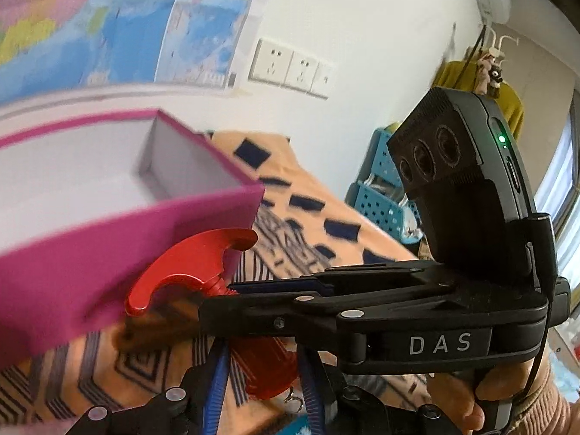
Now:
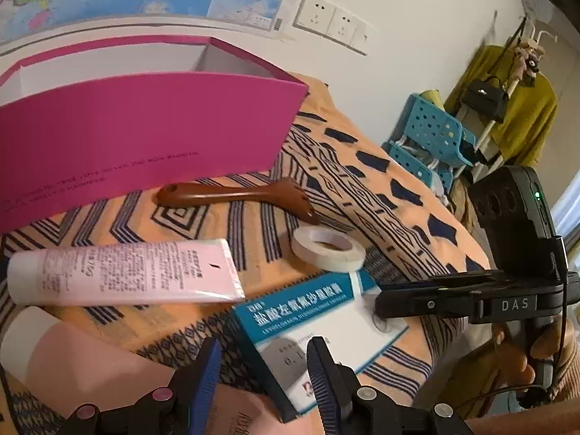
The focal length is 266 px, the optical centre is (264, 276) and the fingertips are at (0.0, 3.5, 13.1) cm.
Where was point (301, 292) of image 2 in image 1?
out of view
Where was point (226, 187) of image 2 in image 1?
[187, 319]
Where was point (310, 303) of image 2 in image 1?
out of view
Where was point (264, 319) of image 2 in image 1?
out of view
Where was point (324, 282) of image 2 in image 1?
[292, 430]
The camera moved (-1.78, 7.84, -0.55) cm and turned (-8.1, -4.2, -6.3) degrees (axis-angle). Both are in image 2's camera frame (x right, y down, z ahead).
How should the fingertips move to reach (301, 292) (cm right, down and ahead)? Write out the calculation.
Same point in image 1: out of view, so can't triangulate
Depth by eye: about 16.0 cm
Right of the camera = (x - centre x) * depth / focal length = (301 - 264) * 16.0 / 266 = 2.2 cm
Down from the camera = (y - centre y) * depth / focal length = (292 - 276) * 16.0 / 266 = 1.0 cm
Offset = (right, down, depth) - fingertips = (2.2, 1.0, 16.0) - (0.0, 3.5, 13.1) = (2.2, -2.5, 2.9) cm
If I closed now, would that point be between the fingertips? no
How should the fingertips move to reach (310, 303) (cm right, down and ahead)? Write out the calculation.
Same point in image 1: out of view, so can't triangulate
Depth by eye: about 15.6 cm
Right of the camera = (x - centre x) * depth / focal length = (310 - 264) * 15.6 / 266 = 2.7 cm
Down from the camera = (y - centre y) * depth / focal length = (303 - 276) * 15.6 / 266 = 1.6 cm
Offset = (right, down, depth) - fingertips = (2.7, 1.6, 15.6) - (0.0, 3.5, 13.1) = (2.7, -1.9, 2.5) cm
If I closed now, would that point be between the fingertips? no
